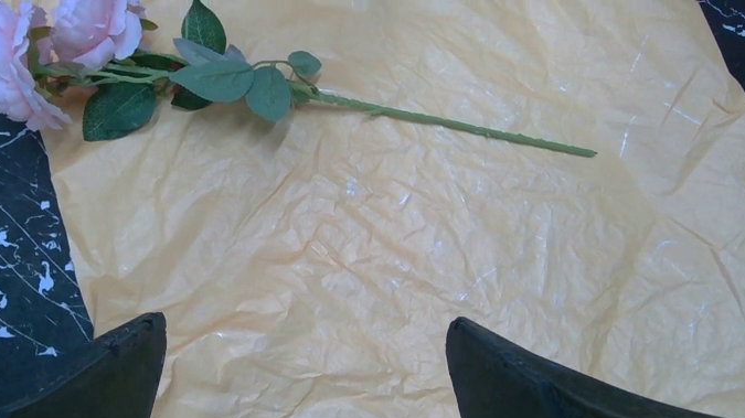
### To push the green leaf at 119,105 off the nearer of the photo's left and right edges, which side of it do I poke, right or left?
Right.

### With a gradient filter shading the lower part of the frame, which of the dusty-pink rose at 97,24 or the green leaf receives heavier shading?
The green leaf.

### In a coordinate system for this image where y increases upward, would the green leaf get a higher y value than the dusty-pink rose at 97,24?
No.

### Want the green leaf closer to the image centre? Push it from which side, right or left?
Left.

